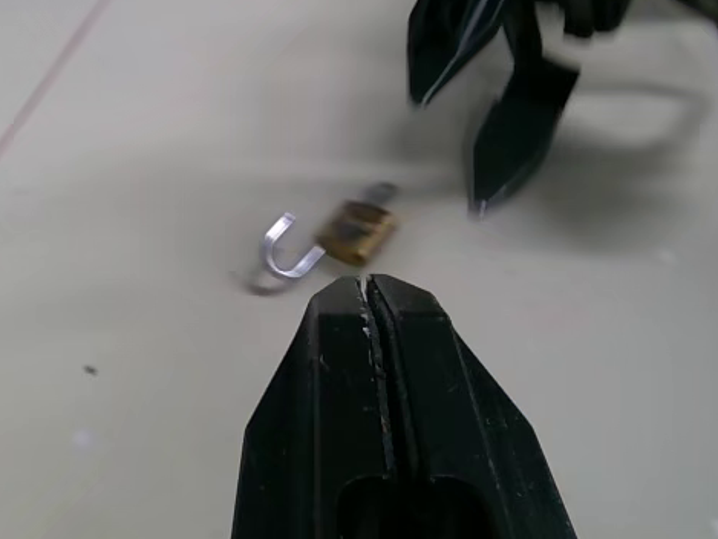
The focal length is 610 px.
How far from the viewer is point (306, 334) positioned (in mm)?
77

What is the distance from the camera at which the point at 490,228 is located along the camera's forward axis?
22.5cm

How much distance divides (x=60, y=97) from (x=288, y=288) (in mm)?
175

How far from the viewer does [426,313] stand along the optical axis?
0.258 feet

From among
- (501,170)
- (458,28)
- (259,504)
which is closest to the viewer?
(259,504)

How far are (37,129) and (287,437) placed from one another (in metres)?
0.270

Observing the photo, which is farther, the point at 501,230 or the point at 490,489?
the point at 501,230

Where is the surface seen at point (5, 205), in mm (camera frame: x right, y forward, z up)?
(-151, 245, 27)

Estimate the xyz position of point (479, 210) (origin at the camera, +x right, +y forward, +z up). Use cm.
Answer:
(4.5, 23.1, 2.2)

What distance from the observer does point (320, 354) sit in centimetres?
7.2

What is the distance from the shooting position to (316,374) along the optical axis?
0.070 m

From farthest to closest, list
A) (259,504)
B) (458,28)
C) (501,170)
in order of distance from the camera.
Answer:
(501,170) → (458,28) → (259,504)

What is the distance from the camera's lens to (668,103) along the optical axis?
267 millimetres

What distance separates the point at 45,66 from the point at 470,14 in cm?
24.1

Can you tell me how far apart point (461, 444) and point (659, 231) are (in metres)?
0.192

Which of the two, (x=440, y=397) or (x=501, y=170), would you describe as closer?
(x=440, y=397)

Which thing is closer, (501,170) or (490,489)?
(490,489)

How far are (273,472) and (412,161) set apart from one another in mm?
198

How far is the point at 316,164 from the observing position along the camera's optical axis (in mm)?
248

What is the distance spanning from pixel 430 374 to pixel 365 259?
14.6 centimetres

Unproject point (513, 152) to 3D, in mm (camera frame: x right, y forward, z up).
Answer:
(57, 227, 43)

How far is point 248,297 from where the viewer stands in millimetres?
210

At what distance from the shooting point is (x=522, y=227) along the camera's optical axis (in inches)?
8.87
